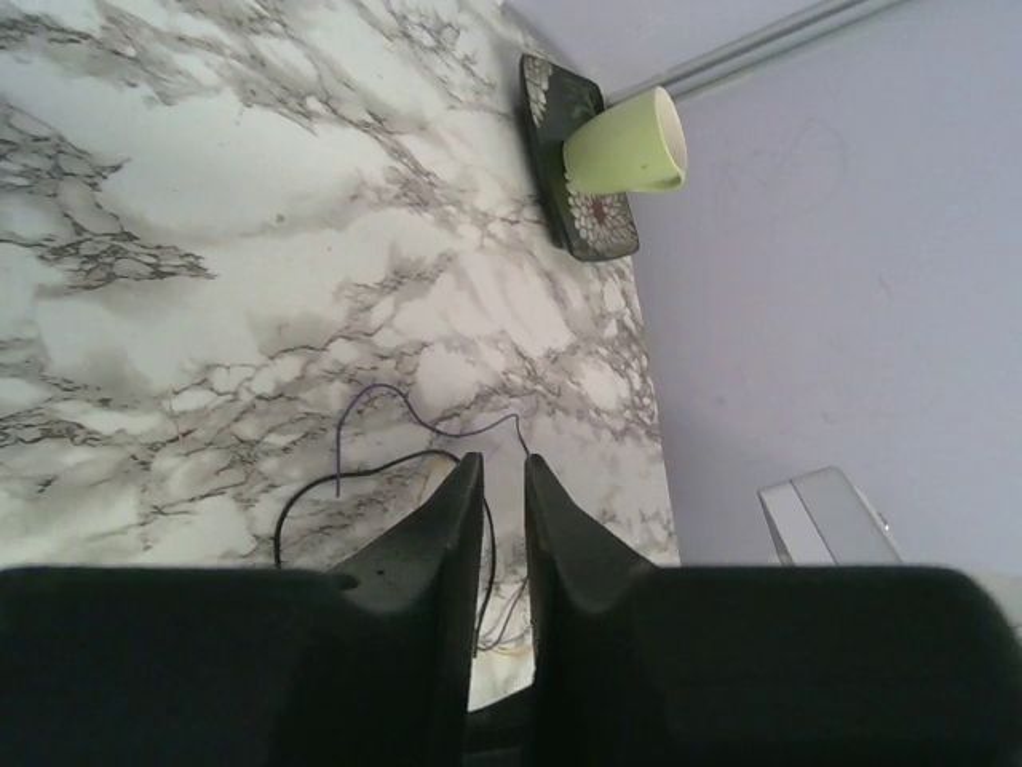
The 3D distance between the green mug at (629, 151) and the dark patterned tray at (591, 224) comes to 94mm.
The width of the green mug at (629, 151) is 78mm.
Judging from the image, the green mug at (629, 151) is about 119mm long.
The green mug at (629, 151) has a depth from the camera of 582mm.
